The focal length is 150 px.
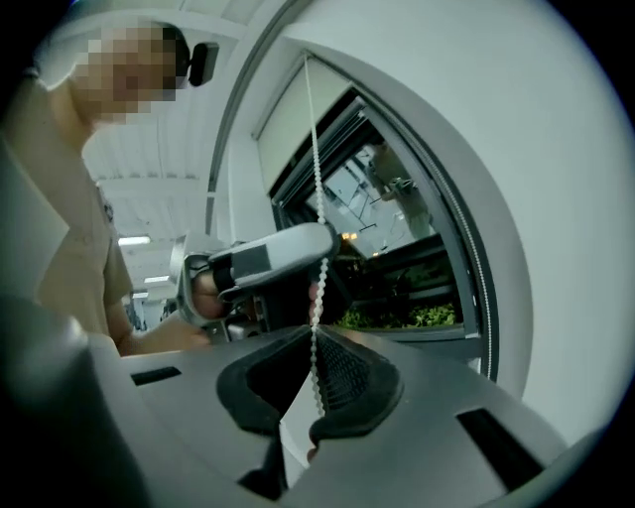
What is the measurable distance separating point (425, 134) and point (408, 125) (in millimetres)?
60

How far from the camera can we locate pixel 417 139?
0.937 ft

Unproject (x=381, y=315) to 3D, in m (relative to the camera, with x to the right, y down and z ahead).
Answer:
(0.418, 0.386, 0.862)

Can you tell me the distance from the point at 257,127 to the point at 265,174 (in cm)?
53.0

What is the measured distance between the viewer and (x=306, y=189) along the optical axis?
80.2 cm

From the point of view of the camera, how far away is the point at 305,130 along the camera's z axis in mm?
603

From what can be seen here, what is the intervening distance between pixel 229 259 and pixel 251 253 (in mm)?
27

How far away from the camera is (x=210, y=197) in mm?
1813

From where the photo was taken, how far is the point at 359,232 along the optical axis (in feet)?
3.81

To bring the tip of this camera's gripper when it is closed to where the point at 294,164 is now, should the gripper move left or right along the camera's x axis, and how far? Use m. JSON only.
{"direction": "left", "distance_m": 0.103}

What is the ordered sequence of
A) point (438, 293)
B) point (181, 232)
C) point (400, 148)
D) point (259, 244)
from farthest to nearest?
point (181, 232) → point (438, 293) → point (400, 148) → point (259, 244)

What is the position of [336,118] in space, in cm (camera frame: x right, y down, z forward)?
(8.9, -55.3, 49.0)

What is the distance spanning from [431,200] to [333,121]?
19.84 inches

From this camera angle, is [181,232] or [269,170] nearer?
[269,170]

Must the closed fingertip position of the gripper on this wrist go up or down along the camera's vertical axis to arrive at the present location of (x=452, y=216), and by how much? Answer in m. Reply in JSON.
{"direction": "up", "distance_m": 0.144}

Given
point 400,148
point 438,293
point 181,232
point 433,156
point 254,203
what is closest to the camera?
point 433,156

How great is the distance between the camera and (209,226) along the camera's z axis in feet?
8.02

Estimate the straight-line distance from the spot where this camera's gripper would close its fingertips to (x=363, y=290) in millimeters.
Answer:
1079

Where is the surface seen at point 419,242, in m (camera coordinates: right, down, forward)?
(0.711, -0.075, 0.906)

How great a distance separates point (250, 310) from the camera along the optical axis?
6.08 inches

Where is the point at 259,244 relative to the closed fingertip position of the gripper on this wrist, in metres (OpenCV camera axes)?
(-0.035, -0.060, 0.003)

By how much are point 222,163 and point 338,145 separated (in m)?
1.42

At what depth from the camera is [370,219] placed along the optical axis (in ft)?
3.40

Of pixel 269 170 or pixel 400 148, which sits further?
pixel 269 170

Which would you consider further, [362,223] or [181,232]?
[181,232]

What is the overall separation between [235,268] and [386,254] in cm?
115.1

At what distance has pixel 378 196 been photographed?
0.89 meters
